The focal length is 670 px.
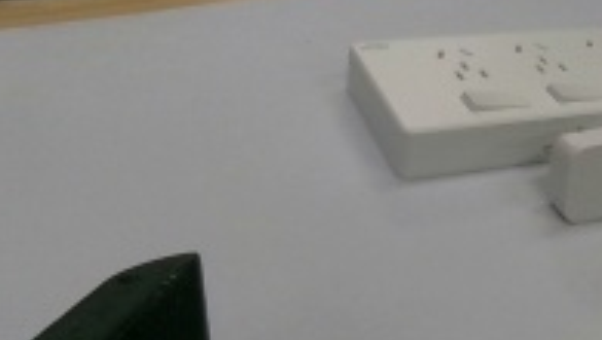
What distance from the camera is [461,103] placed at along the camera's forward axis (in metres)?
0.296

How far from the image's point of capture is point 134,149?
1.022 ft

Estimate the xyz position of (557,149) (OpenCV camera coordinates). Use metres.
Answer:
(0.103, -0.009, 0.260)

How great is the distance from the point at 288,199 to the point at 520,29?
0.756 feet

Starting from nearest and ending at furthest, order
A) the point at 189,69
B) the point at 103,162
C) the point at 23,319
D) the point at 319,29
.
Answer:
the point at 23,319, the point at 103,162, the point at 189,69, the point at 319,29

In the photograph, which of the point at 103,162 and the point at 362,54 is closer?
the point at 103,162

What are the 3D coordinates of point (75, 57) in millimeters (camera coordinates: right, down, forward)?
(-113, -57, 381)

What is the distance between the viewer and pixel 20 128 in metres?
0.325

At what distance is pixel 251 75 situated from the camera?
1.209ft

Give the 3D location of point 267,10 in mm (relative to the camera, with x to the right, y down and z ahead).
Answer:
(-18, -98, 439)

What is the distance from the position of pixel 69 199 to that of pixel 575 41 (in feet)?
0.858

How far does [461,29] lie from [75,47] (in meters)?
0.222

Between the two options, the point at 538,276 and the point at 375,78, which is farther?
the point at 375,78

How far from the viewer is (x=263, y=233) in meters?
0.263

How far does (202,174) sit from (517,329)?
14.7 centimetres

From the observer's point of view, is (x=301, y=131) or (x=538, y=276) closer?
(x=538, y=276)

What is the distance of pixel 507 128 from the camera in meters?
0.287

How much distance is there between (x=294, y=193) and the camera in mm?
284

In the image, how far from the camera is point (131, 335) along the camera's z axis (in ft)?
0.261

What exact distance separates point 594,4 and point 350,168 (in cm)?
28.0

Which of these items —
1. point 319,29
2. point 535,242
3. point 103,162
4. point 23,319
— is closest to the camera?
point 23,319

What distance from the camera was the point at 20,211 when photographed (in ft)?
0.905

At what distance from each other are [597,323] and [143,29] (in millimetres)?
301
